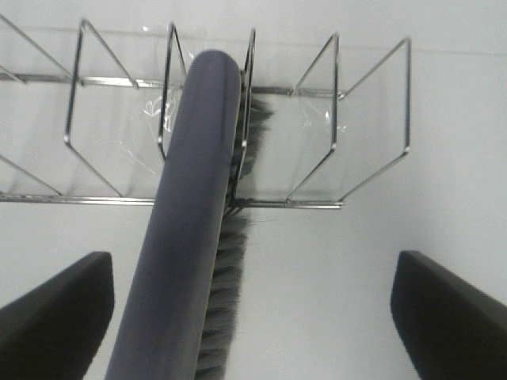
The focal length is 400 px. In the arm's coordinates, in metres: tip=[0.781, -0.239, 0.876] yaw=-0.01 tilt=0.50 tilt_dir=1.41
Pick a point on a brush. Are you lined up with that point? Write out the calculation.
Brush: at (186, 229)
Spot straight below the gripper: (230, 250)
Error right in the image ≈ -0.023 m
Error up in the image ≈ 0.014 m
Image right, in the arm's axes = (cos(yaw), sin(yaw)) = (cos(-0.01), sin(-0.01)) = (1.000, -0.010)
Image up, in the arm's axes = (-sin(yaw), cos(yaw)) = (0.010, 1.000)
Move = error right * image right + error up * image up = -0.023 * (1.000, -0.010) + 0.014 * (0.010, 1.000) = (-0.023, 0.014) m
Goal = tip + move = (0.781, -0.239) + (-0.023, 0.014) = (0.758, -0.225) m
Distance to move = sqrt((-0.023)^2 + 0.014^2) = 0.027 m
Lined up (within 0.02 m)? 0.027 >= 0.02, so no
